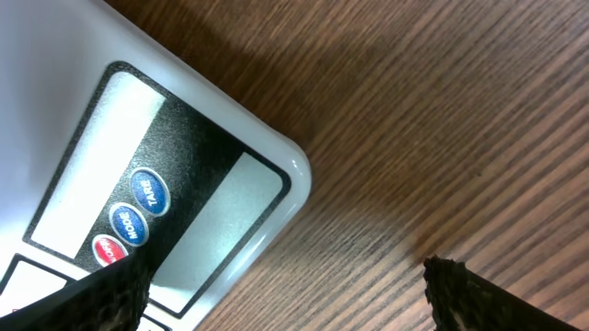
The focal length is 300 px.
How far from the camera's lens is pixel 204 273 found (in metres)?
0.09

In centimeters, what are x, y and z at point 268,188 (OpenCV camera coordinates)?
(-0.7, 0.6, 8.3)

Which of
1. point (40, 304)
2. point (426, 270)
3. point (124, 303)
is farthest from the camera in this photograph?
point (426, 270)

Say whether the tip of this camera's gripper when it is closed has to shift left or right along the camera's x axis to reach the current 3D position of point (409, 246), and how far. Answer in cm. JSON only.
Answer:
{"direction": "right", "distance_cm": 4.0}

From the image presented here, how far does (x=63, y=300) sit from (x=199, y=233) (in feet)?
0.11

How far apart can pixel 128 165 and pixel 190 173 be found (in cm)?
1.7

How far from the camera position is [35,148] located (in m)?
0.08

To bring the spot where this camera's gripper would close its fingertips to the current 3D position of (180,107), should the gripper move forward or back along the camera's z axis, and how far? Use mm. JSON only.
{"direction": "back", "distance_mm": 20}

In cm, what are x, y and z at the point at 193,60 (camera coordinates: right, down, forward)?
(-3.1, -3.2, 9.1)

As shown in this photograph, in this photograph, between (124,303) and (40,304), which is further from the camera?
(124,303)

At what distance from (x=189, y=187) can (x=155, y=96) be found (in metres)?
0.03

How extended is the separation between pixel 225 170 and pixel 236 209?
0.039 feet

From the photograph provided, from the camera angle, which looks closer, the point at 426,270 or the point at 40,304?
the point at 40,304

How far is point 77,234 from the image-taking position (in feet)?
0.30

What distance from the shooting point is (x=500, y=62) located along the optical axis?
8.3cm

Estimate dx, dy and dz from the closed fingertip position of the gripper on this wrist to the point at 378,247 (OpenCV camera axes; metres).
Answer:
(0.030, -0.006, 0.008)

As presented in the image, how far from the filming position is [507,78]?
0.274ft

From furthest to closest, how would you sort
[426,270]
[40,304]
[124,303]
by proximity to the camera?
[426,270], [124,303], [40,304]

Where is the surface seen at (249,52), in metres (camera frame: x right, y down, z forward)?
(-0.013, -0.034, 0.088)

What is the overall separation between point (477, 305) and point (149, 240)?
9.3 centimetres

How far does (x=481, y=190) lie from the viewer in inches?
3.70

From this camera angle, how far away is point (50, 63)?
0.07 m

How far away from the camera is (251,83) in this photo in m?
0.09

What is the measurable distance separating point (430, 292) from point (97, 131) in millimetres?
115

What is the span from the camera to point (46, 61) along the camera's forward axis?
0.237 ft

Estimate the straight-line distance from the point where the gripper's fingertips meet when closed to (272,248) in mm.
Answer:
15
